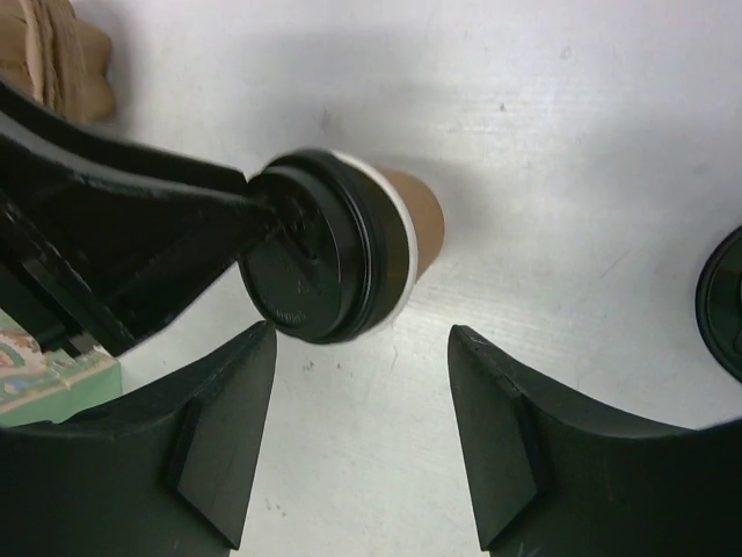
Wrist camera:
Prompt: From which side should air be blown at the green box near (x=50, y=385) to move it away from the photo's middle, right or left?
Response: Right

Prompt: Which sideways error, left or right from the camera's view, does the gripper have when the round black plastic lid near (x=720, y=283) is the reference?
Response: Left

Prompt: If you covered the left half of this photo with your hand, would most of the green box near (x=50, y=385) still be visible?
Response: No

